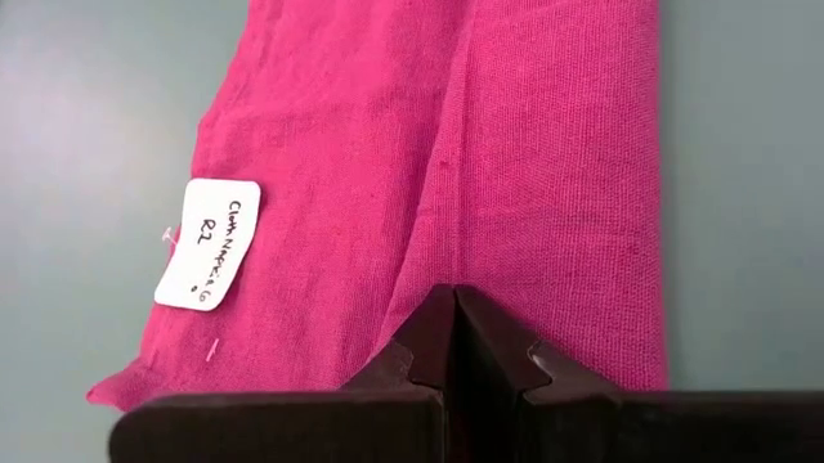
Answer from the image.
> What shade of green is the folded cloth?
Pink
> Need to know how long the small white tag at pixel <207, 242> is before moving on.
Approximately 0.051m.
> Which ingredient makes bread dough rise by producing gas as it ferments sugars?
Yeast
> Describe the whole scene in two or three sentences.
A folded bright pink cloth lies on a plain grey surface, with a white tag bearing handwriting attached near its left edge. The dark jaws of a gripper reach in from the bottom of the view, over the lower part of the cloth.
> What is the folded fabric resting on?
A plain grey surface
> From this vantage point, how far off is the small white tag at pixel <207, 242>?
Approximately 0.162m.
